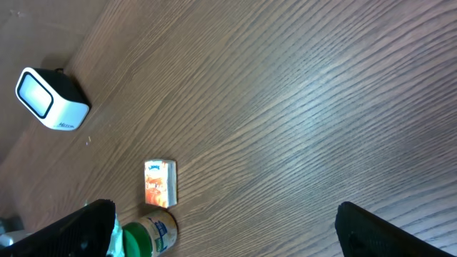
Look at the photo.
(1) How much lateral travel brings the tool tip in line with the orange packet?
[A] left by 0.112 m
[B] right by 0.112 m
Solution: A
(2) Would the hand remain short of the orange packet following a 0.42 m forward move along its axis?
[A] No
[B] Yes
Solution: A
